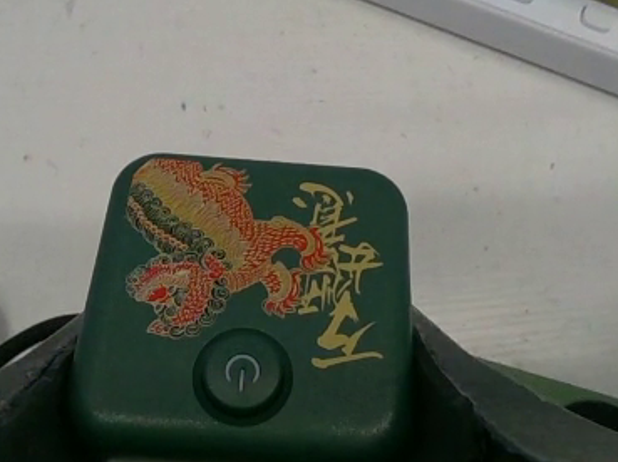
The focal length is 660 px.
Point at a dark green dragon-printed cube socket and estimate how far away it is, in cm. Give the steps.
Location: (240, 375)
Edge pixels: (85, 320), (410, 343)
Size in the image = √((410 - 85)² + (343 - 320)²) = 326 px
True size ≈ 5.4 cm
Depth = focal length · true size / size in the image = 660 · 5.4 / 326 = 10.9 cm
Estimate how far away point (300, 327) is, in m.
0.107
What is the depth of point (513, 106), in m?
0.341
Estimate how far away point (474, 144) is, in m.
0.330
